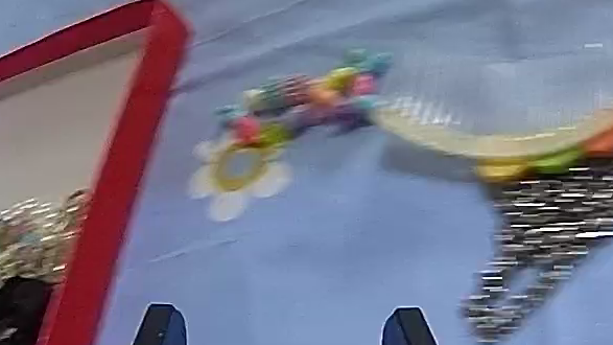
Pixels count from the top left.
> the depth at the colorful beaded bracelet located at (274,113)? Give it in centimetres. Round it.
26
